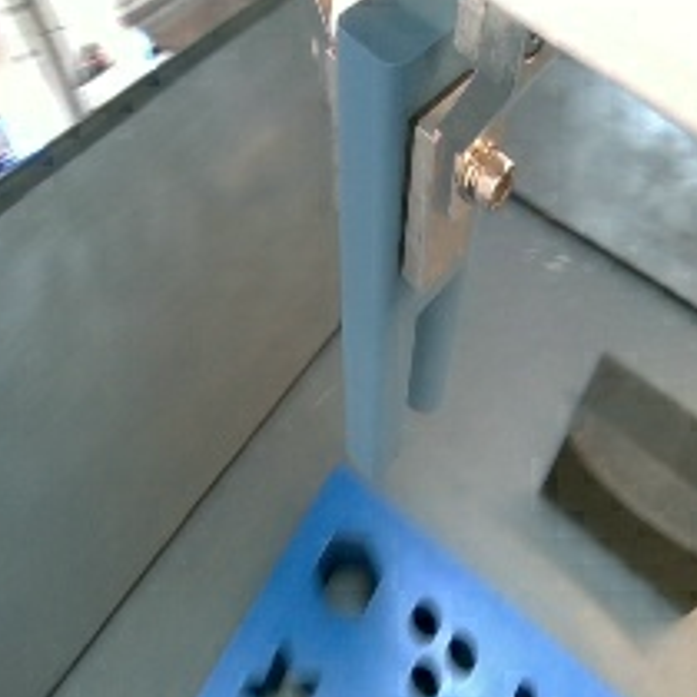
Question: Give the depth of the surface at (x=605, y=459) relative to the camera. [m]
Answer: 0.427m

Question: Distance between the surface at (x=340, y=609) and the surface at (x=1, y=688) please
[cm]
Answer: 22.3cm

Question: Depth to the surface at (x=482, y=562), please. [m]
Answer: 0.399m

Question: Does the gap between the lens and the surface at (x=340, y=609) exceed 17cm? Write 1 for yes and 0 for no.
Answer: 1

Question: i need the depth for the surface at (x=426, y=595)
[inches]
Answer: 13.4in

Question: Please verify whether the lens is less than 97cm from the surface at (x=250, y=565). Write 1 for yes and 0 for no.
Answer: 1

